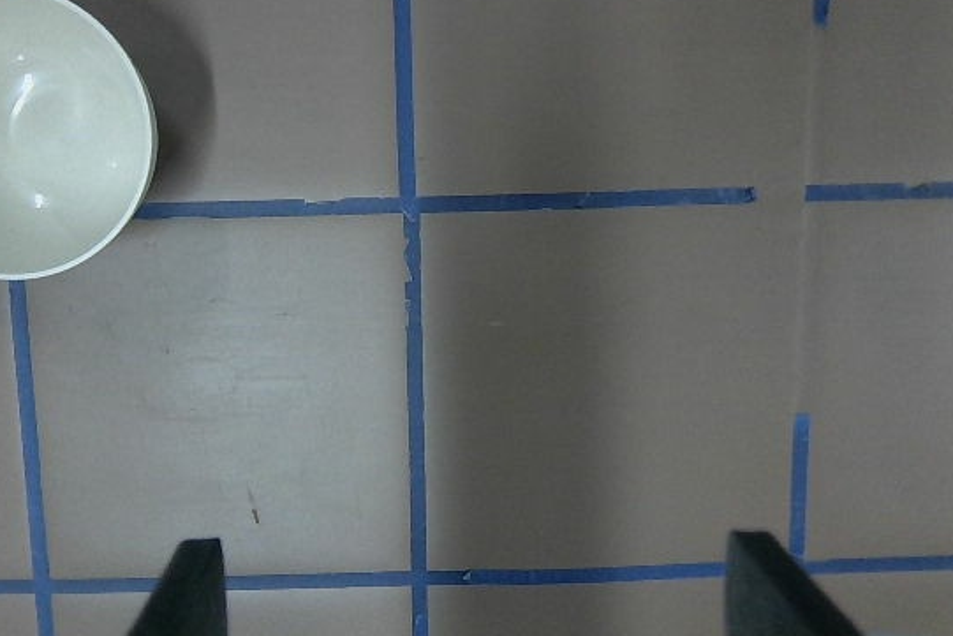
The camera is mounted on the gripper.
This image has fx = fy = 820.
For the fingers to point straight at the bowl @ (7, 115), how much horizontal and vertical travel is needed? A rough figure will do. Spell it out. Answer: Left: twenty-five centimetres, up: ten centimetres
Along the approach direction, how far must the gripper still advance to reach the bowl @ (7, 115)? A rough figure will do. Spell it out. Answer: Thirty-three centimetres
